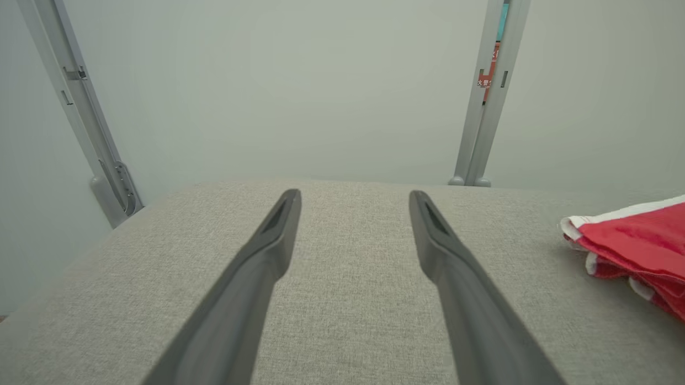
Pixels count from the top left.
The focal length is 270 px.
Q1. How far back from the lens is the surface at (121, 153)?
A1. 77.5 cm.

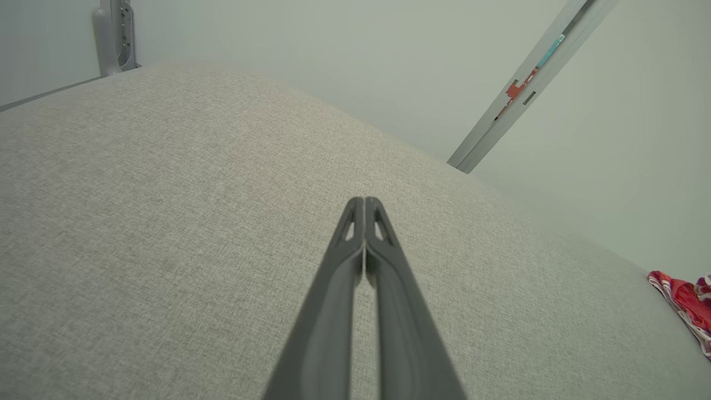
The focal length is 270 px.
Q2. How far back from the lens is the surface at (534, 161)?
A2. 71.7 cm.

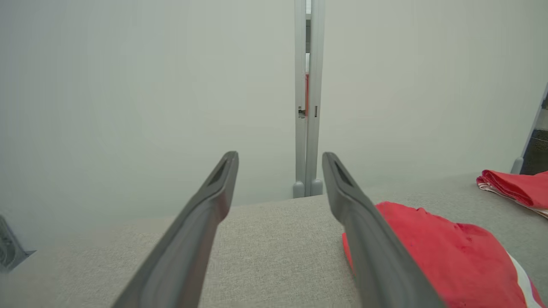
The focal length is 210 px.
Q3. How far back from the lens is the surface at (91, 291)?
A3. 24.3 cm.

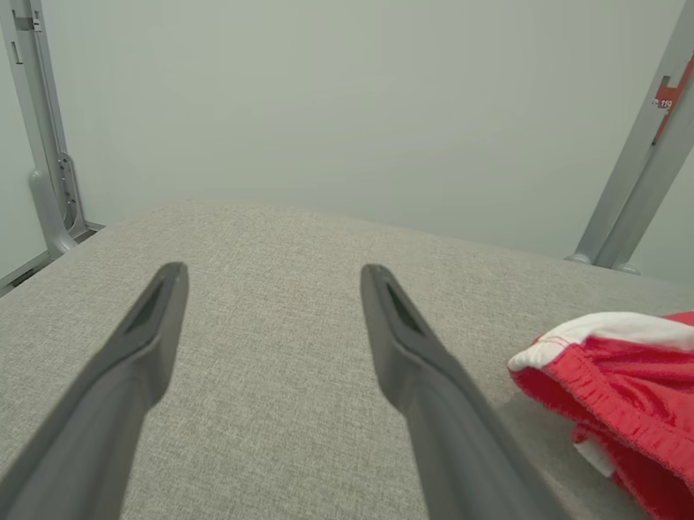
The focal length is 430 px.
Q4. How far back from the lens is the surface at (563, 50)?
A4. 59.8 cm.

